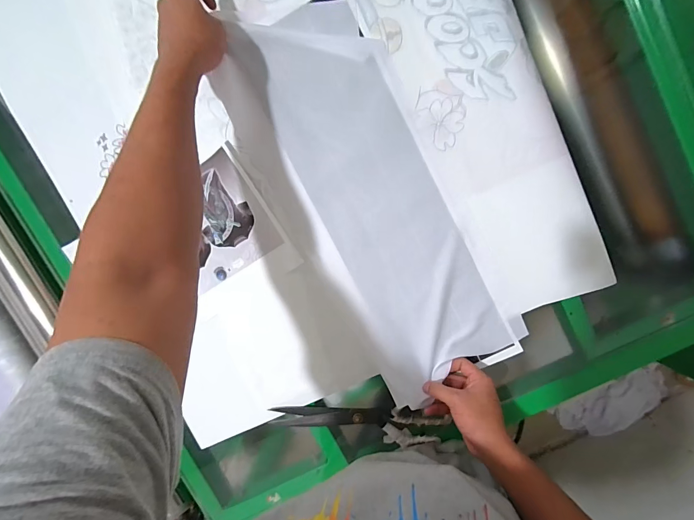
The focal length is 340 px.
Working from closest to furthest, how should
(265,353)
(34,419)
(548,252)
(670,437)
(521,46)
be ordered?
(34,419) → (521,46) → (548,252) → (265,353) → (670,437)

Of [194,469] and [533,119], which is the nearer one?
[533,119]

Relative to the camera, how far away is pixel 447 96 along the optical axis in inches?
19.79

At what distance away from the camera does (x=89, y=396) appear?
20.8cm

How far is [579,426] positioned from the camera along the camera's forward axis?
125.5 cm

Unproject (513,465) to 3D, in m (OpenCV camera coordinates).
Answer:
(0.205, 0.252, 0.393)

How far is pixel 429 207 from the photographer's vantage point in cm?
52.0

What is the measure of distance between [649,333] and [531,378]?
190 millimetres

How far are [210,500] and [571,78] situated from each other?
104.3 cm

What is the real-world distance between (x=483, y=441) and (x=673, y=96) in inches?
22.22

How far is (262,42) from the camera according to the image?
51.7 centimetres

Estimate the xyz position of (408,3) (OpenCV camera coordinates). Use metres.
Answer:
(0.090, -0.363, 0.499)

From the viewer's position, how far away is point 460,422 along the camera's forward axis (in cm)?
44.2

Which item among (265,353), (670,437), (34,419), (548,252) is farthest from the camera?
(670,437)

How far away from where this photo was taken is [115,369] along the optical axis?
0.738ft

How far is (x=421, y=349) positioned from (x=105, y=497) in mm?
425

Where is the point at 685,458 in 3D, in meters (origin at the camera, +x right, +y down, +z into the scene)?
(1.008, 0.591, 0.930)

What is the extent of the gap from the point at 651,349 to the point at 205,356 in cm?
72.5

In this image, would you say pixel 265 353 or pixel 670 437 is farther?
pixel 670 437

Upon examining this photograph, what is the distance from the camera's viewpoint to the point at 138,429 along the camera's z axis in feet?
0.699

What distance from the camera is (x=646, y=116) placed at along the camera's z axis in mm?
543

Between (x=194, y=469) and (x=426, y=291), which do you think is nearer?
(x=426, y=291)

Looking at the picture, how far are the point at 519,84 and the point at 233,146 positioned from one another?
42.0 cm
